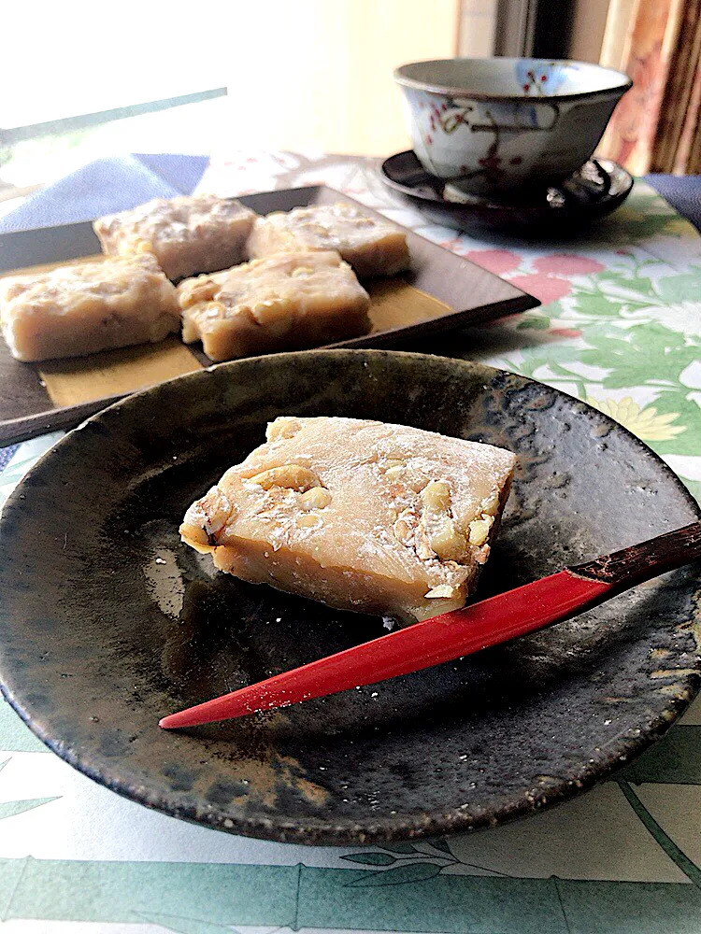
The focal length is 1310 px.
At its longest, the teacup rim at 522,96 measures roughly 10 cm.
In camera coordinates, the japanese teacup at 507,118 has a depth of 57 cm.
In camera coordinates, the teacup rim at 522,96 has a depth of 56 cm.
